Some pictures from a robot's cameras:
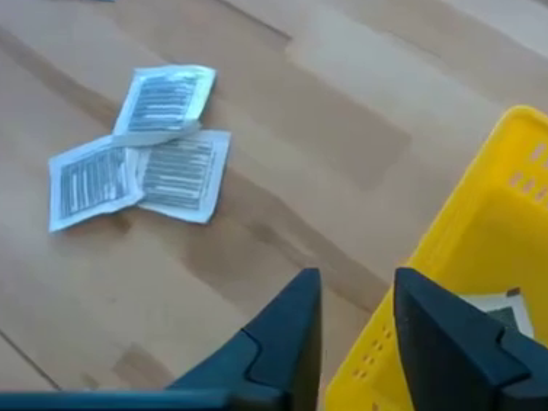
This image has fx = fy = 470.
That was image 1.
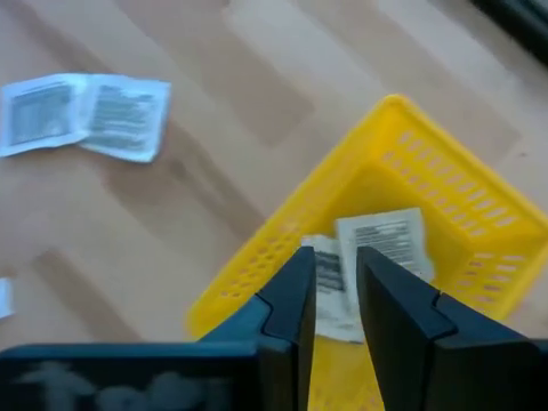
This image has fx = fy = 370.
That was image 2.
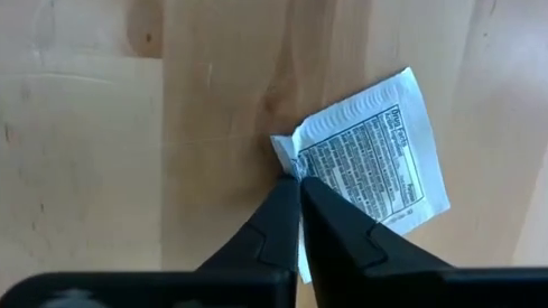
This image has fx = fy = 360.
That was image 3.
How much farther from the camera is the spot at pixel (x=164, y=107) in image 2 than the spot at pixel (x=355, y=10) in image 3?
6.1 inches.

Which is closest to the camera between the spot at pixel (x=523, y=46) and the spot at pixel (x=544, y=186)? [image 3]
The spot at pixel (x=523, y=46).

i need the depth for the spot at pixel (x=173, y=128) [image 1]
10.7 inches.

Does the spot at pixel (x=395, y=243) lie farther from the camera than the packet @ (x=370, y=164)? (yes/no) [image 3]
No.

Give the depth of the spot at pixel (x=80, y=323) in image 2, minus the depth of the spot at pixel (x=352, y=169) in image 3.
4.8 inches.

